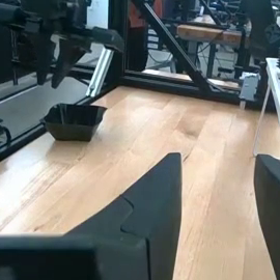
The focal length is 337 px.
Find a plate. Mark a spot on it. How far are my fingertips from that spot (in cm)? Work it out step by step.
Where the fingertips would meet: pixel (219, 178), depth ≈ 10.9 cm
Plate: pixel (76, 120), depth ≈ 54.7 cm
Ahead = object depth - fingertip depth = 54.7 - 10.9 = 43.8 cm
Right of the fingertips ≈ -19.1 cm
Down from the fingertips ≈ -1.9 cm
Total distance = √(ahead² + right² + down²) = √(43.8² + (-19.1)² + (-1.9)²) = 47.8 cm
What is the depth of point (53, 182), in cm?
41.4
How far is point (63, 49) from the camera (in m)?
0.49
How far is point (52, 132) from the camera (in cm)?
51.2
